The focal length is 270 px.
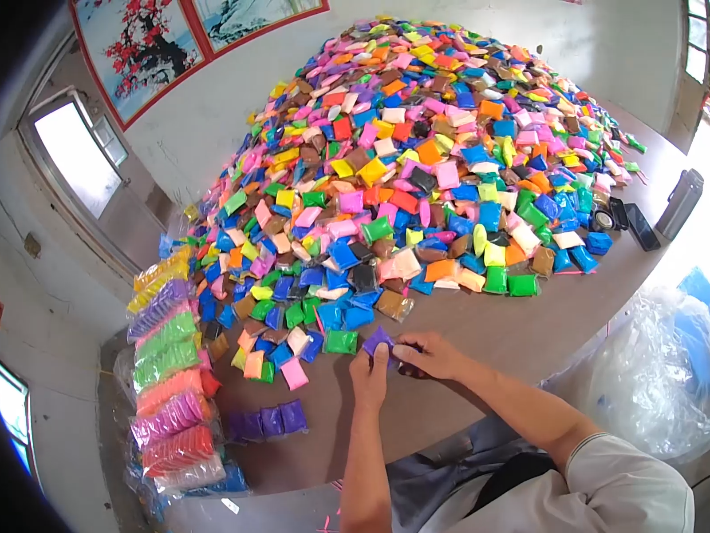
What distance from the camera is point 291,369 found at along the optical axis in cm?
51.8

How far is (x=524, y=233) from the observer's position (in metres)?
0.489

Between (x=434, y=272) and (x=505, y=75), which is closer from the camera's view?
(x=434, y=272)

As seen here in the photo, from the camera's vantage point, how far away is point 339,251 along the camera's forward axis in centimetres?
57.0

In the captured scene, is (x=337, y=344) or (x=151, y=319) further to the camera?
(x=151, y=319)

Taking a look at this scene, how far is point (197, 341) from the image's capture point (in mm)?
597

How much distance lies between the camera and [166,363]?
0.528m

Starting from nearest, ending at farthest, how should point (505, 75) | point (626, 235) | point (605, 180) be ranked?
point (626, 235) < point (605, 180) < point (505, 75)

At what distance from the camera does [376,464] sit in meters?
0.348

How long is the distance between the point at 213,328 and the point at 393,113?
726 mm

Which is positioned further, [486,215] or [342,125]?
[342,125]

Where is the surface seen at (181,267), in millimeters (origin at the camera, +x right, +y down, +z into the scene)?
(-491, 5, 653)

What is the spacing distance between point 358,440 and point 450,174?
562mm

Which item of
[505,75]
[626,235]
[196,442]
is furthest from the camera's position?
[505,75]

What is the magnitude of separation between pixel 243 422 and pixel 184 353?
0.699 ft

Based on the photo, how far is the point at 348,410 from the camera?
1.495 feet

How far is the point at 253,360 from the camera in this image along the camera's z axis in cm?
53.8

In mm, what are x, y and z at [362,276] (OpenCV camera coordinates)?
(15, 20, 552)

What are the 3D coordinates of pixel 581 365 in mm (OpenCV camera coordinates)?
(752, 350, 637)

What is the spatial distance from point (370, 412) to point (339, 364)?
0.138 m

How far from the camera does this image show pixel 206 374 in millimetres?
549

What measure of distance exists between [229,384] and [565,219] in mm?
860

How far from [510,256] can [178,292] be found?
0.807m
